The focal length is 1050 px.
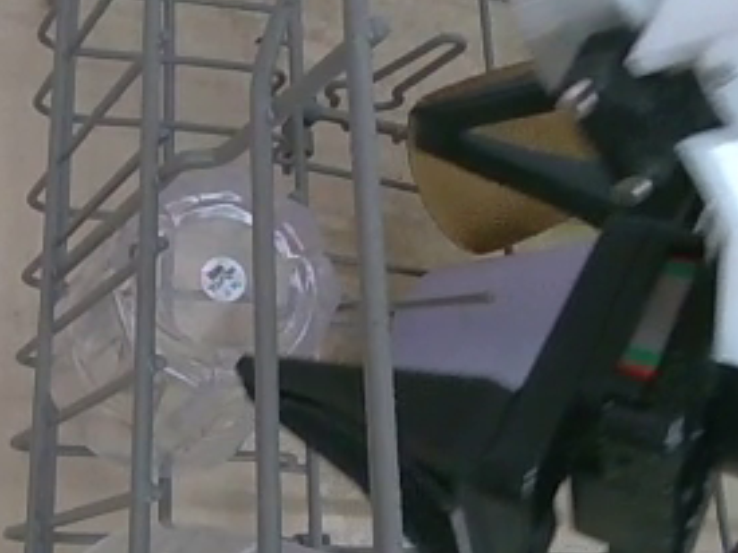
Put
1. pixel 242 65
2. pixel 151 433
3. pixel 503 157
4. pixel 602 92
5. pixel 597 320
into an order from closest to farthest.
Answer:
1. pixel 602 92
2. pixel 597 320
3. pixel 151 433
4. pixel 503 157
5. pixel 242 65

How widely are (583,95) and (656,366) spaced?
56 millimetres

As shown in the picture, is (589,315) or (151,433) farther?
(151,433)

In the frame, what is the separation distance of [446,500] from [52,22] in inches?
11.99

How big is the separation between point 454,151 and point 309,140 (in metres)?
0.15

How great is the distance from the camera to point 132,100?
0.44 m

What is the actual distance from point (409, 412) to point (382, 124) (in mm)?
289

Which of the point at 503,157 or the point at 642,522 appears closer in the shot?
the point at 642,522

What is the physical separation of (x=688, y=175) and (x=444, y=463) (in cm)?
6.9

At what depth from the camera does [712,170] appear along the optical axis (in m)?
0.18

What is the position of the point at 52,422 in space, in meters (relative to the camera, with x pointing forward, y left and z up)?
(0.296, 0.092, -0.043)

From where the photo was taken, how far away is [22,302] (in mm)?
389

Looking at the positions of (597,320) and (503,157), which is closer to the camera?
(597,320)

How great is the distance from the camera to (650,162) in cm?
17.8

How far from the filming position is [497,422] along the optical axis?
0.667ft

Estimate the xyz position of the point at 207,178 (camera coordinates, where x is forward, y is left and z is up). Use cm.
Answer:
(29.4, 4.6, 2.8)

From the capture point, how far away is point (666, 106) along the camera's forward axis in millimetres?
171

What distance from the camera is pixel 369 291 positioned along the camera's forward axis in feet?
0.60

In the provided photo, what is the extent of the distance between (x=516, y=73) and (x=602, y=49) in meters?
0.12

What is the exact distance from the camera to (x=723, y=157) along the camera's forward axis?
0.575 ft

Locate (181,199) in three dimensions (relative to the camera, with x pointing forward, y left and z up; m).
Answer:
(0.288, 0.053, 0.021)

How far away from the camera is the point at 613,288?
21.3 centimetres

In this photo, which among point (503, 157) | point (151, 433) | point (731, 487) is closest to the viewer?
point (151, 433)
